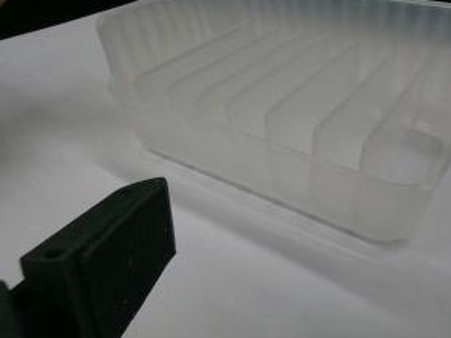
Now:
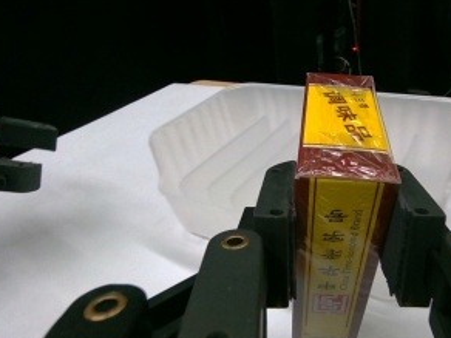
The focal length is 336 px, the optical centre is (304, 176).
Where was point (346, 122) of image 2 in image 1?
moved
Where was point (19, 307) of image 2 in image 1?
out of view
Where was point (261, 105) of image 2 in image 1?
[247, 8]
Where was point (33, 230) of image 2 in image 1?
out of view
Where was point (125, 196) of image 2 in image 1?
[78, 106]
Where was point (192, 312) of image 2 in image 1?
on the gripper
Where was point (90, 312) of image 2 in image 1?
on the gripper
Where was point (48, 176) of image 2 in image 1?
out of view
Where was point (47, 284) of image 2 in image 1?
out of view
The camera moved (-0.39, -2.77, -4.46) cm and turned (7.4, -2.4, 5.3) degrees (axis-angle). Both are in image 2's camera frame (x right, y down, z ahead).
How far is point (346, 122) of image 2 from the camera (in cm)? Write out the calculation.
Same point in image 1: it moved, so can't triangulate
Depth by eye ≈ 10.0 cm
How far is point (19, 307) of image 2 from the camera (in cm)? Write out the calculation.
Same point in image 1: out of view, so can't triangulate
Depth by eye ≈ 25.5 cm
